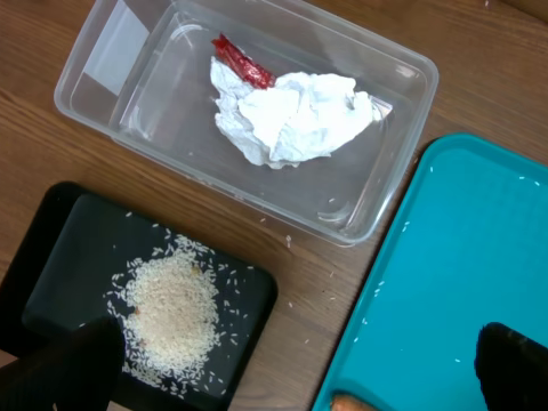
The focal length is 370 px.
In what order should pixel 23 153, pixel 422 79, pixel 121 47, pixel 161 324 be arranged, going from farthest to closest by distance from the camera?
pixel 23 153
pixel 161 324
pixel 121 47
pixel 422 79

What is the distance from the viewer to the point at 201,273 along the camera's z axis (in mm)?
428

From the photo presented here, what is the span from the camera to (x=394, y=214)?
415mm

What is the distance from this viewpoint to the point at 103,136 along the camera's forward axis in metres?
0.454

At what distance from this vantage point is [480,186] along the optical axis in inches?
16.19

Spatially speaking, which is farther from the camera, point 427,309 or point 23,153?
point 23,153

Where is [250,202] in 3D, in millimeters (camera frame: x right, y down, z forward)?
(-26, -3, 433)

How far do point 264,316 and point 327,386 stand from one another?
102 millimetres

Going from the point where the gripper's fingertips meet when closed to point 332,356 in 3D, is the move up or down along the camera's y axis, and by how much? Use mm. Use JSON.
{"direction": "down", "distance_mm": 137}

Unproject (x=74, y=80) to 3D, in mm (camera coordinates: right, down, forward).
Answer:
(-184, -116, 357)

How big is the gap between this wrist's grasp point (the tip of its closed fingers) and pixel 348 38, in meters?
0.324

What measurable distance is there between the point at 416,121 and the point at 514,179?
17.8 centimetres

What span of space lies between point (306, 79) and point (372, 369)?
32.9 cm

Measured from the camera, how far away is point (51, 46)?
46.7 centimetres

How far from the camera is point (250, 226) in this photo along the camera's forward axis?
0.432 m

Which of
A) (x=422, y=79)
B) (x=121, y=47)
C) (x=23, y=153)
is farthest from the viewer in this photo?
(x=23, y=153)

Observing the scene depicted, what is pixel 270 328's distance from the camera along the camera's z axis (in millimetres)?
421

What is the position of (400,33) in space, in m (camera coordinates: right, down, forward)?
(0.153, -0.208, 0.436)

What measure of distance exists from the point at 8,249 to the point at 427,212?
0.487m

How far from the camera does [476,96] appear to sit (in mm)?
423

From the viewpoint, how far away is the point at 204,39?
446mm

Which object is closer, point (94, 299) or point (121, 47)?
point (121, 47)

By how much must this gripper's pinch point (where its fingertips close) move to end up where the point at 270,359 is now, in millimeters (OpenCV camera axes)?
(-10, 139, 324)

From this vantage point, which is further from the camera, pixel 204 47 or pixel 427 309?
pixel 204 47

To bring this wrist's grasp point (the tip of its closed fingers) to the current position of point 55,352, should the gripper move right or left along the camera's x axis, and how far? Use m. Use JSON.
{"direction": "left", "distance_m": 0.049}

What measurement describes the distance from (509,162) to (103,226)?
47.4cm

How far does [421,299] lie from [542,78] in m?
0.303
